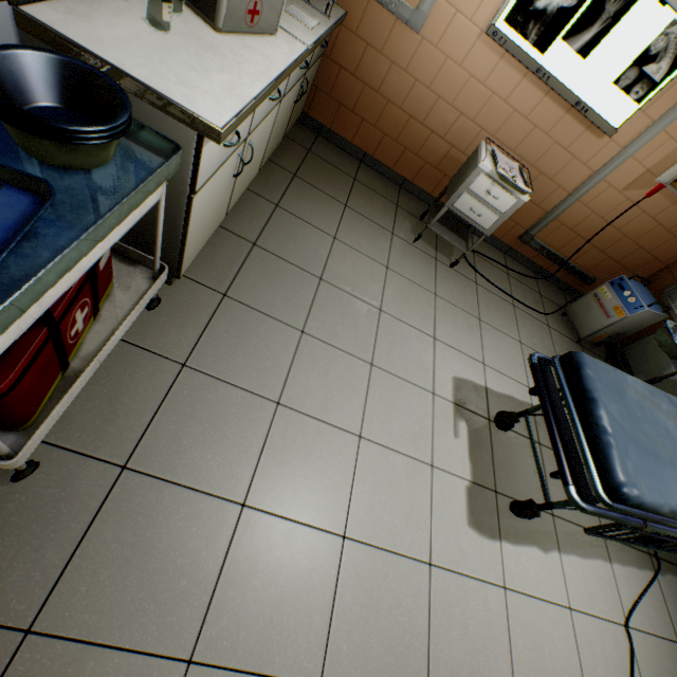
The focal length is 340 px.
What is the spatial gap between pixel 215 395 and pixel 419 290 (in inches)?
75.0

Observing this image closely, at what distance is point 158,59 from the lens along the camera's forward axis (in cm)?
118

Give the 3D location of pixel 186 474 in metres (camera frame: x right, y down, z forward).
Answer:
(-0.64, 0.57, 1.42)

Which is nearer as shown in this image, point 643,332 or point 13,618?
point 13,618

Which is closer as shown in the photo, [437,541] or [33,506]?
[33,506]

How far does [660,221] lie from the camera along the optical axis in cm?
346

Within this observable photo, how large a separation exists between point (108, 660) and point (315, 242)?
2.37 m

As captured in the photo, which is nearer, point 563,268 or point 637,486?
point 637,486

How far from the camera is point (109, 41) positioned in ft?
3.62

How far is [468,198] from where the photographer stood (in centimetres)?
279

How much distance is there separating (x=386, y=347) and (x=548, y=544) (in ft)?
5.22

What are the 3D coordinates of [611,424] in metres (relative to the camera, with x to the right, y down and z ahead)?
(1.27, 0.40, 1.58)

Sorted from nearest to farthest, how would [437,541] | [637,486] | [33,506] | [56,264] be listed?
[56,264]
[33,506]
[637,486]
[437,541]

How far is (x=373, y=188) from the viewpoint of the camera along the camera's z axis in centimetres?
340

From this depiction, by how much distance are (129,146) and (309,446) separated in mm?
1434

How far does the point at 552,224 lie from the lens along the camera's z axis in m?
3.70

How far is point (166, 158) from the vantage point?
112 centimetres

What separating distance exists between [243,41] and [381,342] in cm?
176

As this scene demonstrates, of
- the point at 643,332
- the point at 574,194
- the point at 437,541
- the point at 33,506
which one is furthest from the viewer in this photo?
the point at 643,332

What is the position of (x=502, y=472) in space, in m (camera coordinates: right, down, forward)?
(1.10, 0.89, 2.26)

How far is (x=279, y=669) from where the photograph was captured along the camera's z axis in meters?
1.25

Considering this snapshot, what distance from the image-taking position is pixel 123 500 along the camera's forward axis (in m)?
1.29

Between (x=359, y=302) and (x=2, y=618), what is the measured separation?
2.15 meters
